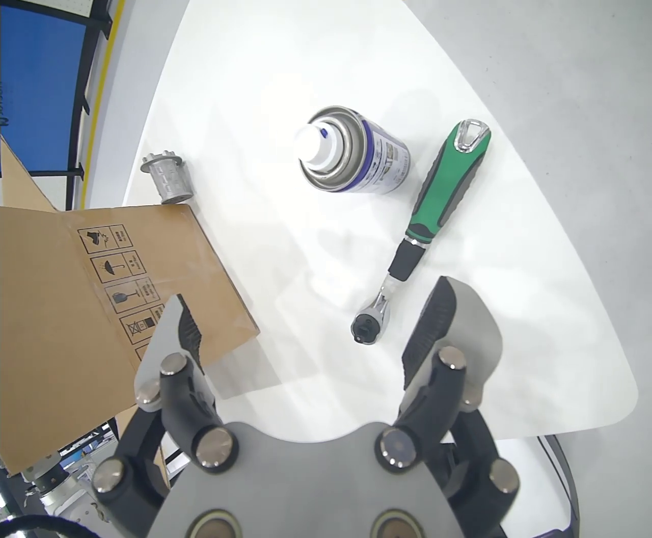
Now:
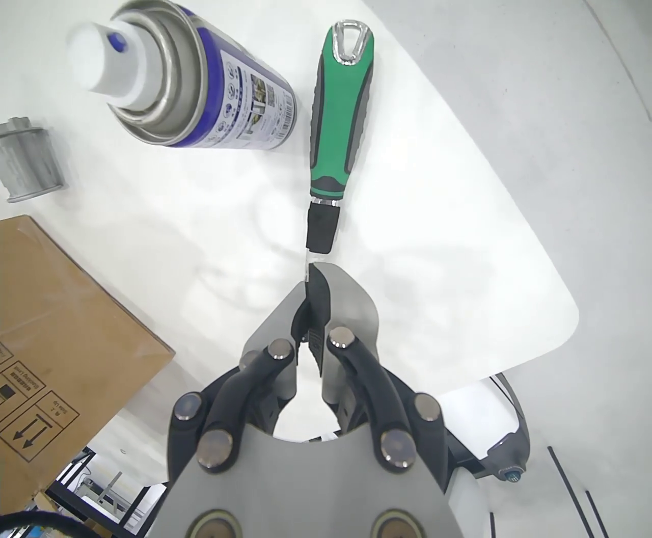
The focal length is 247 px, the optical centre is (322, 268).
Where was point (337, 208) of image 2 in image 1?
[423, 249]
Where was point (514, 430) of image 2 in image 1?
[563, 528]
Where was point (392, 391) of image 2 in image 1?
on the gripper
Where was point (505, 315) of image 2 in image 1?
[569, 379]
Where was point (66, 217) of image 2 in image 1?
[216, 211]
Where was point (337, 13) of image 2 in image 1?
[456, 103]
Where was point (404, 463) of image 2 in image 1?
on the gripper
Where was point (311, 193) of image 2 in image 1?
[406, 233]
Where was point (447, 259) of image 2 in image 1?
[519, 311]
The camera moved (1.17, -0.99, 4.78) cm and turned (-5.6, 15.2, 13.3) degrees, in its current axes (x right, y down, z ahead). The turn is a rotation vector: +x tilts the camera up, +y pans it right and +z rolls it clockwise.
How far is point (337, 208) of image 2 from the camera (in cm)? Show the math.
Match in image 1: (423, 249)
Lens distortion: small
With the camera's turn undone = (423, 249) rotated by (5.6, -15.2, -13.3) degrees = (345, 212)
Parallax in x = 345 - 337 = 8 px, too small to triangulate
Depth ≈ 16.0 cm
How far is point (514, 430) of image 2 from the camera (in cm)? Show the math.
Match in image 1: (563, 528)
Lens distortion: too large to triangulate
Depth ≈ 61.1 cm
